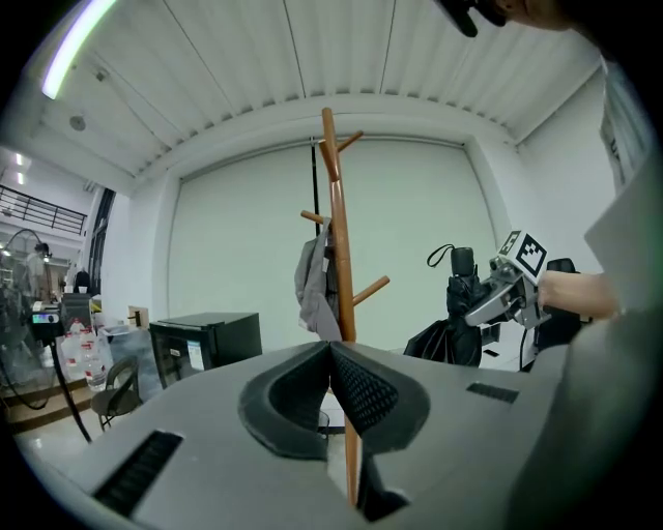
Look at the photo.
Q1. Could you tell me how far apart the stand at <337, 259> and the umbrella at <456, 310> really are?
A1. 0.235 meters

Q2. Q: distance between the surface at <392, 312> and the surface at <399, 159>?
A2. 1.341 meters

Q3. I need to know: is the surface at <274, 222> nearer the camera than the stand at <337, 259> is?
A3. No

Q4. In this picture, how far from the camera is the umbrella at <456, 310>?
A4. 0.214 meters

Q5. In three-dimensional space, how far apart are the surface at <240, 160> and the surface at <384, 259>?
A5. 1.742 meters

Q6. Distance of the surface at <240, 160> from the lens?
A6. 1.347 meters

Q7. What's the range from the camera to the surface at <428, 266>?
A7. 1.122 meters

Q8. From the camera, how far is the surface at <399, 159>?
A8. 1.214 meters

